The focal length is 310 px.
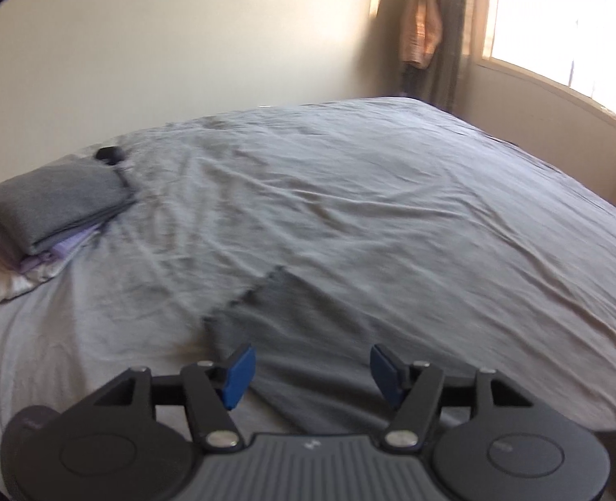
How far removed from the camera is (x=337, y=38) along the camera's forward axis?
1644mm

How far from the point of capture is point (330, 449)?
5.4 cm

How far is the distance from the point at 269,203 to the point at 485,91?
2.357 meters

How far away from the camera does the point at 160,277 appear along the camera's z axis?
0.248 meters

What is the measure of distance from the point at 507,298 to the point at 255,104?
158.2 centimetres

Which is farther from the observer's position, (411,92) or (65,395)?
(411,92)

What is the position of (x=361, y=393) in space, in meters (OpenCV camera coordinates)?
(0.034, 0.089, 0.175)

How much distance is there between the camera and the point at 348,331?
218 millimetres

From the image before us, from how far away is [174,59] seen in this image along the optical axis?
1.077m

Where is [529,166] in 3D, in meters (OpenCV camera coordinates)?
(0.755, -0.310, 0.823)

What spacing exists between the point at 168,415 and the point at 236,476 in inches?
5.10

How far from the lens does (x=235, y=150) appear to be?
1.704 feet

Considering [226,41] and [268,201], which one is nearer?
[268,201]

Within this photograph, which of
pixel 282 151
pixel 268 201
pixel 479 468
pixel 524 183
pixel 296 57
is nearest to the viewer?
pixel 479 468

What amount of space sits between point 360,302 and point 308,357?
0.070m

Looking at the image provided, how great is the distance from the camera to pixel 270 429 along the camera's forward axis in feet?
0.496

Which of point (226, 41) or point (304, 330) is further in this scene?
point (226, 41)

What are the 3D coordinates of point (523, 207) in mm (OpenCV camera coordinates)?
(416, -94, 483)

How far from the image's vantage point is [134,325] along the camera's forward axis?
202 mm

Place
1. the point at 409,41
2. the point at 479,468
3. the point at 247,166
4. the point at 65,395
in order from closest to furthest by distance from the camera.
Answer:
the point at 479,468 → the point at 65,395 → the point at 247,166 → the point at 409,41

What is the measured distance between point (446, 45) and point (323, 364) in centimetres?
248.6

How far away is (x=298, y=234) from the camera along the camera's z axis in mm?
319

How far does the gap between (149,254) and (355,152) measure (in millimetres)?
430
